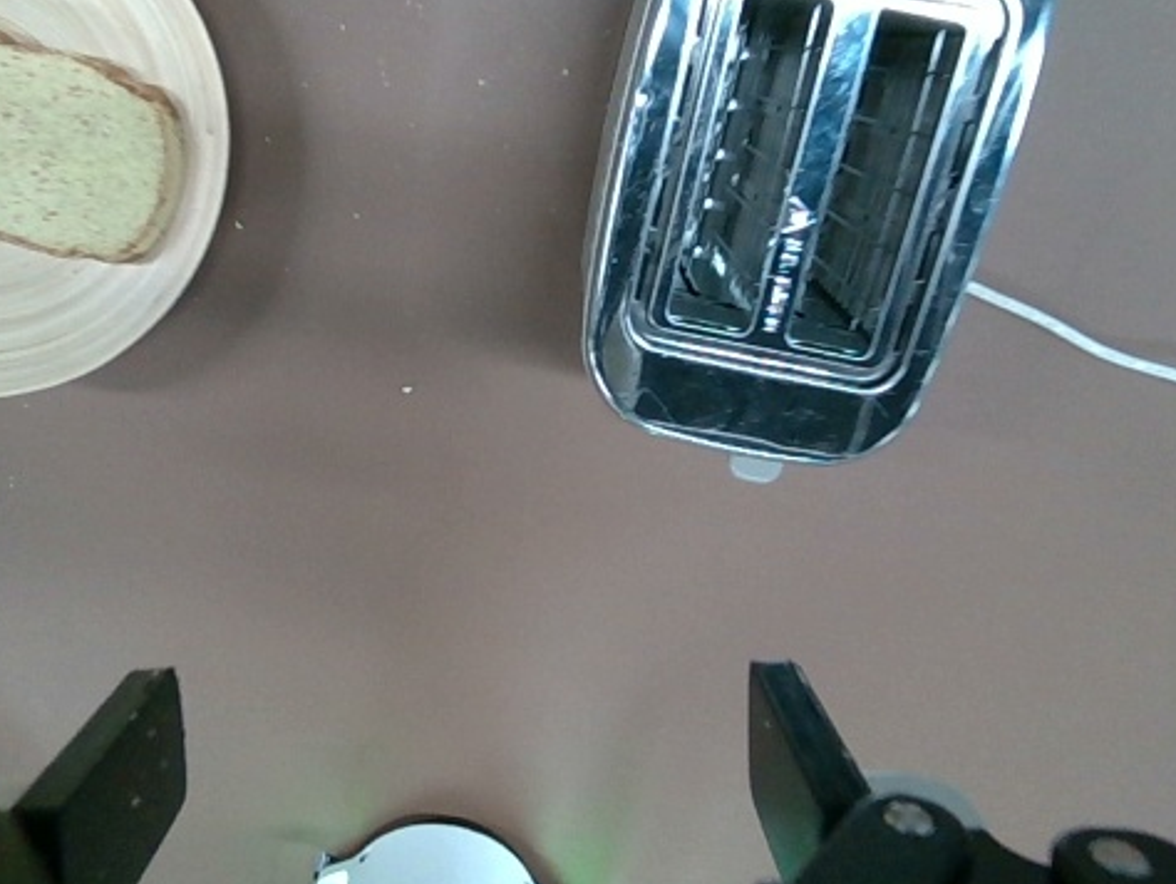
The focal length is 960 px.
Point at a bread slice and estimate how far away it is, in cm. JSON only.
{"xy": [45, 152], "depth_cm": 54.5}
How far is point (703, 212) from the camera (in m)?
0.444
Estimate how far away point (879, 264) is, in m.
0.412
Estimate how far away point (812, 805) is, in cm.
11.4
